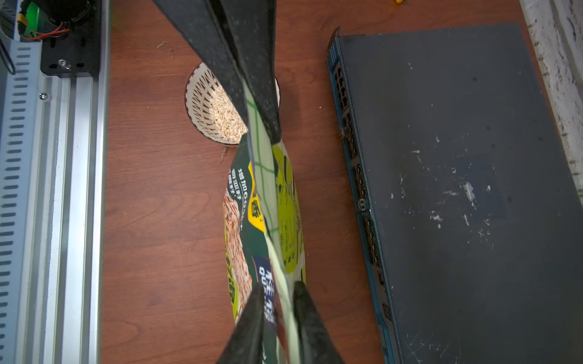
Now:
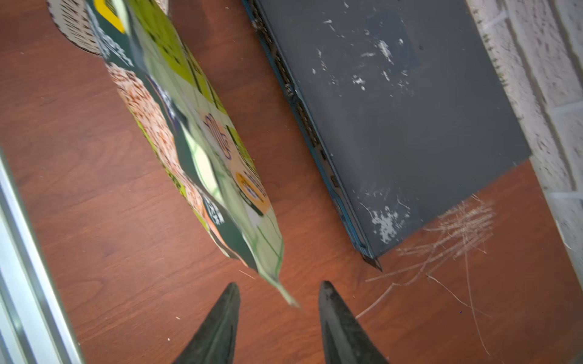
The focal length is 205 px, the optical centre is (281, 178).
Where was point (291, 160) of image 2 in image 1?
[344, 267]
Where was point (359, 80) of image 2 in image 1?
[436, 217]
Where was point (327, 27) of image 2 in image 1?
[414, 157]
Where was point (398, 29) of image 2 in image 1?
[487, 175]
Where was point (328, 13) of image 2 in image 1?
[418, 143]
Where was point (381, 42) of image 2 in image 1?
[467, 184]
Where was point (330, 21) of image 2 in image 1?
[418, 151]
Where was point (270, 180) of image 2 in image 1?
[318, 280]
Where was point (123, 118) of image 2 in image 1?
[205, 182]
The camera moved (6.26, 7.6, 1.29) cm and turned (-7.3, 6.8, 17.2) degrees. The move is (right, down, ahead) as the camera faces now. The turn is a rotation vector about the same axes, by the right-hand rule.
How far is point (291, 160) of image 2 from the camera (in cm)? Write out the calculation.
Same point in image 1: (344, 267)
Lens distortion: small, but non-square pixels can throw off triangulation
Estimated depth ≈ 29.1 cm
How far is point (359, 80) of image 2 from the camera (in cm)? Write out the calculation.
Same point in image 1: (436, 217)
Lens distortion: small, but non-square pixels can throw off triangulation
Estimated depth ≈ 26.9 cm
